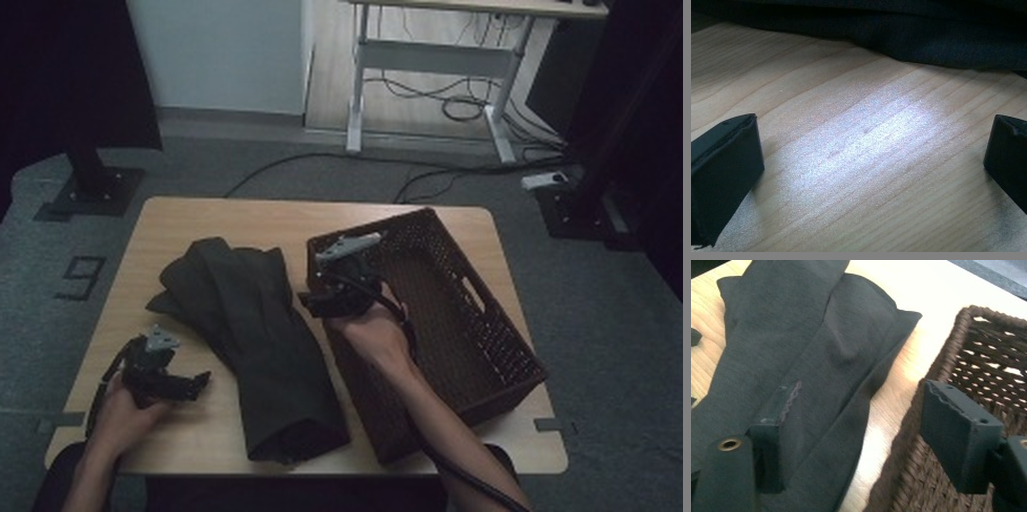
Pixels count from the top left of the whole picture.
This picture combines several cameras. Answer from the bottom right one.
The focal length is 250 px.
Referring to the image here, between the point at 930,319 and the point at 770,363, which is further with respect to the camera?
the point at 930,319

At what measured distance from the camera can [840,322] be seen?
25.8 centimetres

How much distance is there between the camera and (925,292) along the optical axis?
390mm

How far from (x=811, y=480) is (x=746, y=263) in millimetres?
386

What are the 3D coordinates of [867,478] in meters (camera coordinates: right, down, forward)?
(0.007, 0.092, 0.244)

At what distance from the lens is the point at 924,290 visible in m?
0.391

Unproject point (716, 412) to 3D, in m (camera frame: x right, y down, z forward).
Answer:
(-0.112, 0.021, 0.185)

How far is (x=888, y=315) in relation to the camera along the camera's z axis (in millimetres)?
314

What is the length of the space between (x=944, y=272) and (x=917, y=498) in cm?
35.8

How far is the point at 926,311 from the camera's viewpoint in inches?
14.48

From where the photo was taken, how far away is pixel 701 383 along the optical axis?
284 millimetres

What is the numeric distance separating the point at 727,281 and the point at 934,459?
33.8 cm

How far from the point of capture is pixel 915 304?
14.71 inches

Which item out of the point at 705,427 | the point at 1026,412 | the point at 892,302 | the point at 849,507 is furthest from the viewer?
the point at 892,302

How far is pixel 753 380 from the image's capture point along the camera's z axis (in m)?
0.192

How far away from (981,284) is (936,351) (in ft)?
0.551

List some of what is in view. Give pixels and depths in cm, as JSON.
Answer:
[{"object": "garment", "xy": [817, 362], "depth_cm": 21.0}]

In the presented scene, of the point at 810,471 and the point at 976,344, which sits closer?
the point at 810,471
